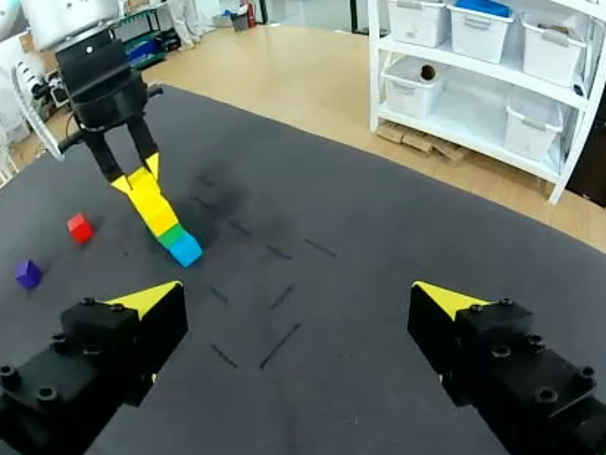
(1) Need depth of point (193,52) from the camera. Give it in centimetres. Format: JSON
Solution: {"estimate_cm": 331.1}
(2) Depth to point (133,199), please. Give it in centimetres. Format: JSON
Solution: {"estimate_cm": 31.6}
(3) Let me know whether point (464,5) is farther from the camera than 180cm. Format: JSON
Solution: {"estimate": false}
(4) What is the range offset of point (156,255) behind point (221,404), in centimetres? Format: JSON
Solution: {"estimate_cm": 12.2}
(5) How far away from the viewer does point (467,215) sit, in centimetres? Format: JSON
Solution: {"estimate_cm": 36.0}
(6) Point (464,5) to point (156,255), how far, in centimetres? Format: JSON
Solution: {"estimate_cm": 143.0}
